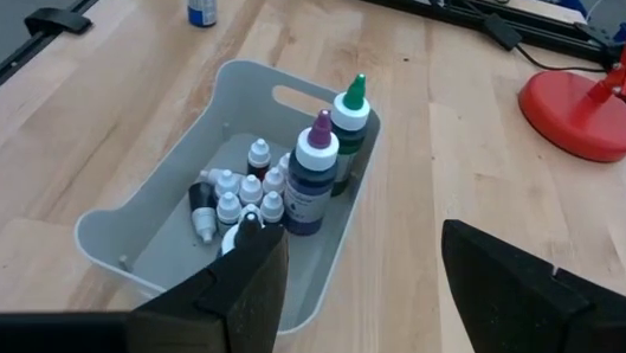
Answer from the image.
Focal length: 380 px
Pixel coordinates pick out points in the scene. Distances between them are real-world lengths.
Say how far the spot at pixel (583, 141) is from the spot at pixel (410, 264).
277 mm.
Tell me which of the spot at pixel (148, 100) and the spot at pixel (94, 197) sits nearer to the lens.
The spot at pixel (94, 197).
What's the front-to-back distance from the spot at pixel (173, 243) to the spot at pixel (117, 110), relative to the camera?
75 mm.
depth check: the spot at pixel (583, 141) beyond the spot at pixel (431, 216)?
Yep.
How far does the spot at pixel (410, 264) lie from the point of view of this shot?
310 mm.
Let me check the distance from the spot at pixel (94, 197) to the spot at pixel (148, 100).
118 mm.
